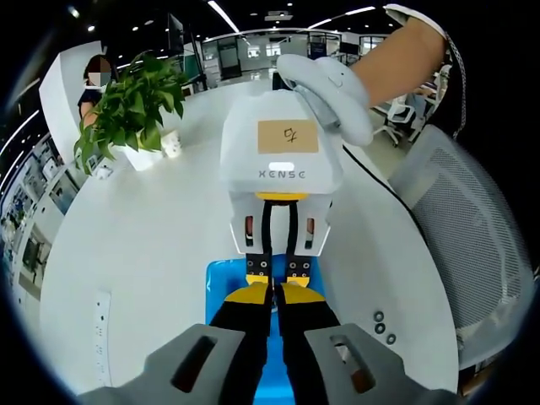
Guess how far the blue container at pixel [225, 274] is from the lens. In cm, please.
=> 20.1
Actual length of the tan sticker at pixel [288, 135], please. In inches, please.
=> 1.0
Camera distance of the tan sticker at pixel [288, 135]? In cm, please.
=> 7.1
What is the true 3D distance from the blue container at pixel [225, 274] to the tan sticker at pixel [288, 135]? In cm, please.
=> 18.6
